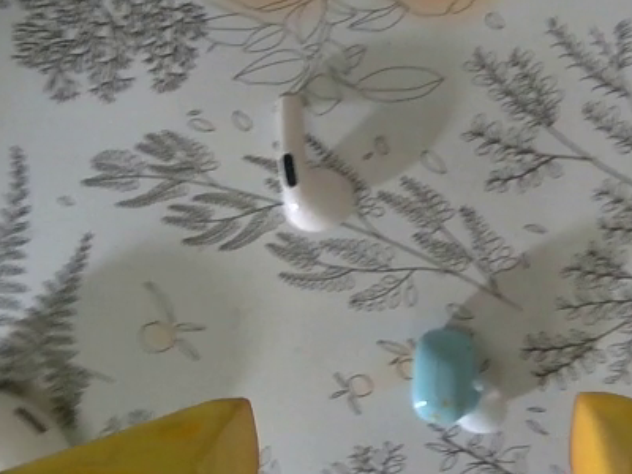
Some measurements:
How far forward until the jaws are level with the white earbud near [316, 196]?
Along where the gripper points, the separation between its tips and the white earbud near [316, 196] is 5.7 centimetres.
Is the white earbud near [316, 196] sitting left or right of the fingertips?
To bring the tool in line with the white earbud near [316, 196], nudge it left.
